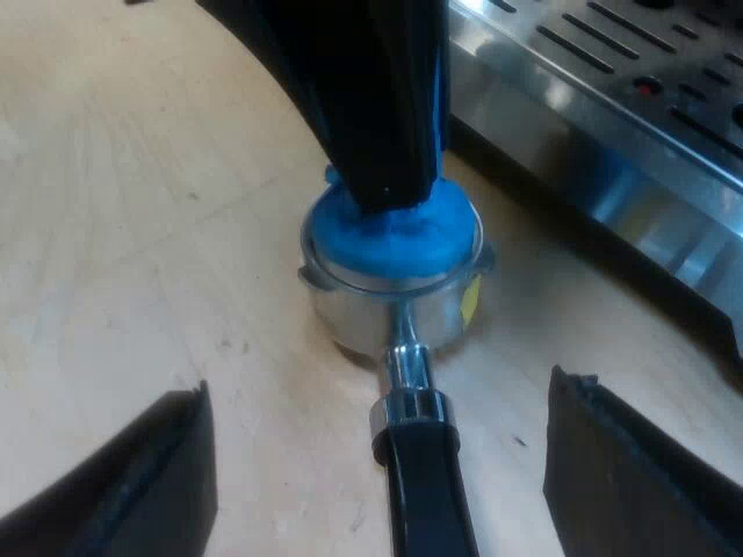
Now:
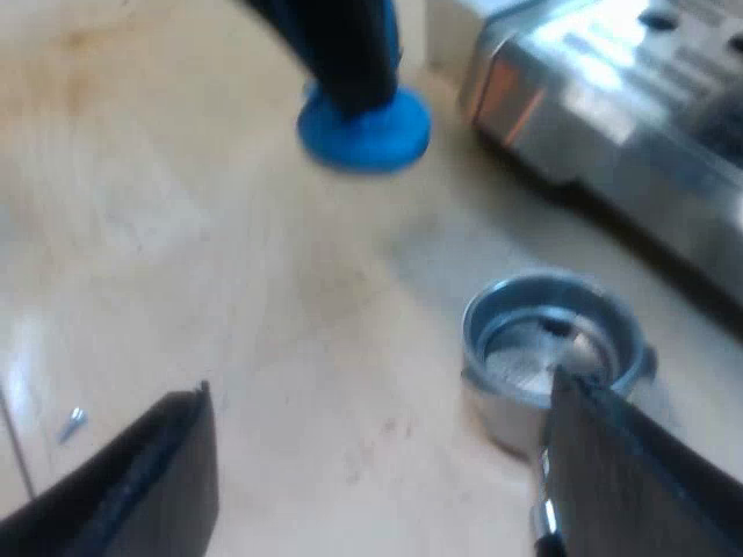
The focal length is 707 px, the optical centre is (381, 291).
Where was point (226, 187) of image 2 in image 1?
[45, 110]
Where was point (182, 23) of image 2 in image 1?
out of view
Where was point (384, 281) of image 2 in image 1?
[222, 201]
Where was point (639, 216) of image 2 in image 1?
[478, 126]
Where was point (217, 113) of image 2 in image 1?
[37, 37]
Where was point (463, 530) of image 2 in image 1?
[302, 439]
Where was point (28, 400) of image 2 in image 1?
out of view
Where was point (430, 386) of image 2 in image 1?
[270, 302]
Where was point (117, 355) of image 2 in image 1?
out of view
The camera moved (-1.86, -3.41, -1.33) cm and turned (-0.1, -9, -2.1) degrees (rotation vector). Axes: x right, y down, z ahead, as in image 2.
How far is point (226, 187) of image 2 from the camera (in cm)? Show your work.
Same point in image 1: (45, 110)
Lens distortion: small
With the camera's turn undone = (45, 110) rotated by (0.1, 9, 2.1) degrees = (179, 110)
Disparity in y = 110 - 187 = -77 px
Pixels from centre = 110 - 291 = -181 px
Depth = (focal length × move down - pixels from centre × move ahead) / disparity = (707 × (-3.41) - (-181) × (-1.33)) / (-77) = (-2410.87 - 240.73) / (-77) = -2651.6 / (-77) = 34.4 cm
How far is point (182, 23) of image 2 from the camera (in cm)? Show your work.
Same point in image 1: out of view, so can't triangulate
Estimated depth ≈ 44.1 cm
